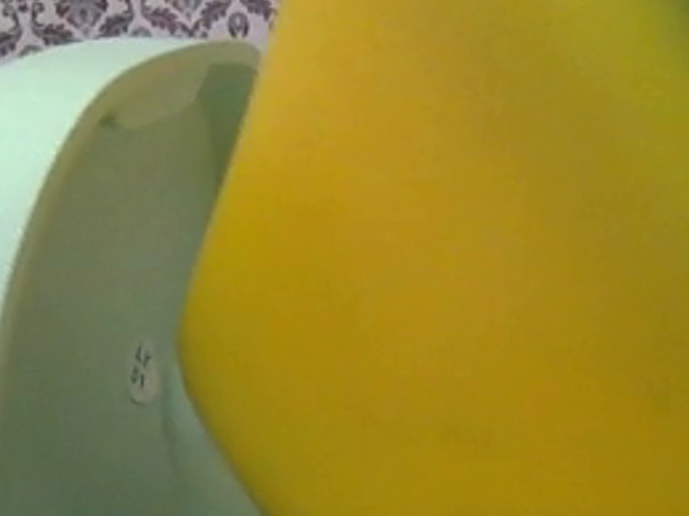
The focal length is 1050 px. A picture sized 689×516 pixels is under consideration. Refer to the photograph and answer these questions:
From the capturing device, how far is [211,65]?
0.080 metres

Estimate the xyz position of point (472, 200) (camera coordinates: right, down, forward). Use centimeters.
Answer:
(0.5, -0.2, 3.7)

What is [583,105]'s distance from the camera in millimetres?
33

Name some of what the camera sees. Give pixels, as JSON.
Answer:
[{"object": "lid", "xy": [14, 381]}]

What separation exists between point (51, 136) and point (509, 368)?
0.029 metres

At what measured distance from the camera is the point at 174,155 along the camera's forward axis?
7.8 cm

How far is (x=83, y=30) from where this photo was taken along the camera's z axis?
1.766 feet

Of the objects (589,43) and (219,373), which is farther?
(219,373)

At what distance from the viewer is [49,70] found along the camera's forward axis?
6.3 cm

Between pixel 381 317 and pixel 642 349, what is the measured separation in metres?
0.012

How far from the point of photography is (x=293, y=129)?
1.69 inches

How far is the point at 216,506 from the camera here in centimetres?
8.0

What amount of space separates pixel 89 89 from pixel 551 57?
3.5cm

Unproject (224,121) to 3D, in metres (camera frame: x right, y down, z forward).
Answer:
(-0.010, -0.011, 0.086)

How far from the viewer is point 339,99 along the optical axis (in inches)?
1.59
